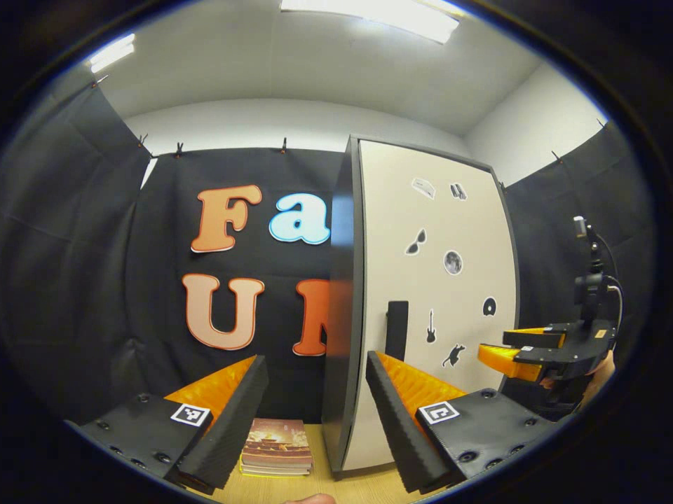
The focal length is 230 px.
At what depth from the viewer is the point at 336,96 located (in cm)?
157.0

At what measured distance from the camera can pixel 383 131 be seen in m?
1.580

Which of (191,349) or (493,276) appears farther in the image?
(191,349)

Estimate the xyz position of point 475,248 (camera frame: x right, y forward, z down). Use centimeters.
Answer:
(27.5, 38.0, -0.9)

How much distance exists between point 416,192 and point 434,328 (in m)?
0.280

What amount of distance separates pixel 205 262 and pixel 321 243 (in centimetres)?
42.6

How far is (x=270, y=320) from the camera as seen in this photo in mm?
673

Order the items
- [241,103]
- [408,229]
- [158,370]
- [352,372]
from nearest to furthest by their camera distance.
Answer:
[352,372], [408,229], [158,370], [241,103]

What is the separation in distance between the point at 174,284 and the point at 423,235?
2.699 ft

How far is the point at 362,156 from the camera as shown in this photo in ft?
1.325

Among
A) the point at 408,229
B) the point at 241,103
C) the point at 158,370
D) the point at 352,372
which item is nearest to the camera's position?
the point at 352,372

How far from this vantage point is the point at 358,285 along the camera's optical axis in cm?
33.5

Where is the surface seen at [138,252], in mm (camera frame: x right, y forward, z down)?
(-768, 621, 0)

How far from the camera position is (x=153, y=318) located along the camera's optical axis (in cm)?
61.1

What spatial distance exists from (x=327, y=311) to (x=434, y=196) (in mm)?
497

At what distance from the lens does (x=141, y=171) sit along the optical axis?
27.41 inches

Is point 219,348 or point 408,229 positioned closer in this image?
point 408,229

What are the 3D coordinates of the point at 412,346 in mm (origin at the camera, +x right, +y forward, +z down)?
(125, 315, 171)

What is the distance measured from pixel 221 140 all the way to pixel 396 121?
151.5cm

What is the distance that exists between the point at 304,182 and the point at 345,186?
0.439 meters

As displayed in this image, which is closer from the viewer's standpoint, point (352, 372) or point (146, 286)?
point (352, 372)

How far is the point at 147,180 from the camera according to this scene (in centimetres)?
70.7

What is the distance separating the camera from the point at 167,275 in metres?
0.674
